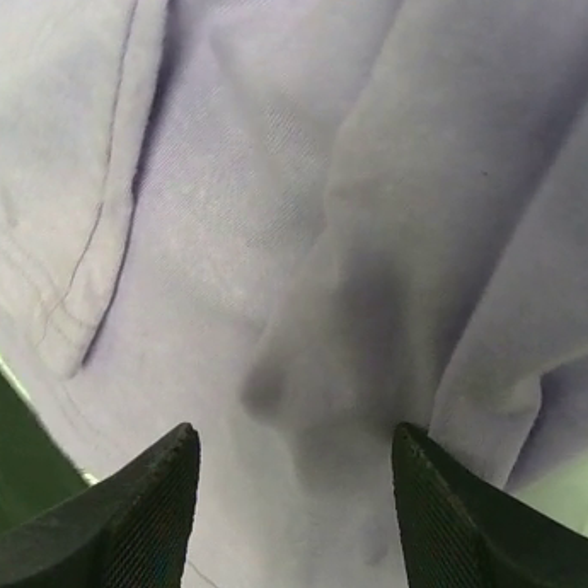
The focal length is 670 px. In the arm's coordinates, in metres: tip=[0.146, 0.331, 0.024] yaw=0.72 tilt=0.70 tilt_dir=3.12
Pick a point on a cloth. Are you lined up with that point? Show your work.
Cloth: pixel (295, 196)
Going straight down, the gripper lands at: (313, 425)
Error right in the image ≈ -0.007 m
Error up in the image ≈ 0.051 m
Image right, in the arm's axes = (cos(yaw), sin(yaw)) = (cos(0.72), sin(0.72)) = (0.752, 0.659)
Image up, in the arm's axes = (-sin(yaw), cos(yaw)) = (-0.659, 0.752)
Move = error right × image right + error up × image up = -0.007 × (0.752, 0.659) + 0.051 × (-0.659, 0.752) = (-0.039, 0.034) m
Goal = tip + move = (0.146, 0.331) + (-0.039, 0.034) = (0.107, 0.365) m
Length of the move = √((-0.039)² + 0.034²) = 0.052 m
Lined up (within 0.02 m)? 0.052 ≥ 0.02, so no
